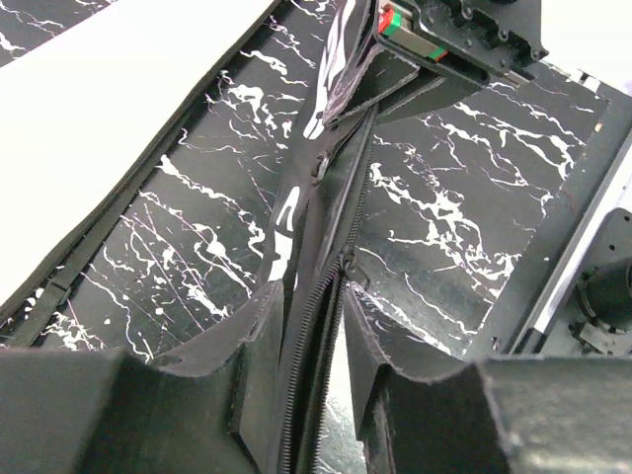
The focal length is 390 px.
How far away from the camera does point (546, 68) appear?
0.473 metres

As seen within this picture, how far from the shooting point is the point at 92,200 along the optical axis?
374mm

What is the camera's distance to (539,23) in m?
0.163

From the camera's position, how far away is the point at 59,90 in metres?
0.409

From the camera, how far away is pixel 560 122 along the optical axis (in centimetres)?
44.8

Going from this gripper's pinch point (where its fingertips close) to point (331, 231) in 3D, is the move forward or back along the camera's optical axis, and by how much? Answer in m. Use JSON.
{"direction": "forward", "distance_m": 0.043}

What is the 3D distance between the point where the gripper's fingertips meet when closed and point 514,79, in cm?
12.9

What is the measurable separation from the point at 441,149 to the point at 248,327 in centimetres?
38.6

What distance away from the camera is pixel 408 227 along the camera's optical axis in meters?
0.401

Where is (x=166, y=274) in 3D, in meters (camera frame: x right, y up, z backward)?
(-0.148, -0.033, -0.377)

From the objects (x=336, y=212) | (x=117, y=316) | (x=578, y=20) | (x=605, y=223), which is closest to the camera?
(x=336, y=212)

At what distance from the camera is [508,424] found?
1.46 inches

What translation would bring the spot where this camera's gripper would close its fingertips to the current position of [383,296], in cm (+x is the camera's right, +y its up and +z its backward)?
(6.7, -3.6, -22.8)

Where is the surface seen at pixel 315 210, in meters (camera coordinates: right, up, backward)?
(-0.001, 0.016, -0.212)

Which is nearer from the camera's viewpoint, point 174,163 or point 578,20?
point 174,163

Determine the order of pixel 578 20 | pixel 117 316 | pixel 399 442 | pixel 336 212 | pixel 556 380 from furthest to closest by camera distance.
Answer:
pixel 578 20 → pixel 117 316 → pixel 336 212 → pixel 399 442 → pixel 556 380

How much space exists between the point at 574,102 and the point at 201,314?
1.610 feet

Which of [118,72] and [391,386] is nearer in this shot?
[391,386]

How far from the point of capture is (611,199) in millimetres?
420

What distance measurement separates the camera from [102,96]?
408mm

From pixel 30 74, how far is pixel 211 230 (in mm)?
267

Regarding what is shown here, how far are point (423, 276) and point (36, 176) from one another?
397mm

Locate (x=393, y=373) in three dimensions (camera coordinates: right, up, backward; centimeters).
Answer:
(1.4, -2.5, -7.3)

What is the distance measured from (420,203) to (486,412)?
0.384m

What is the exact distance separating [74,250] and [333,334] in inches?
12.46

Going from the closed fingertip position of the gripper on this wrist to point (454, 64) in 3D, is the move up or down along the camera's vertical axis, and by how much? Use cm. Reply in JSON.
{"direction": "up", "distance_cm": 9.4}

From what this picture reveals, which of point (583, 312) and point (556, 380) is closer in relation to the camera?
point (556, 380)
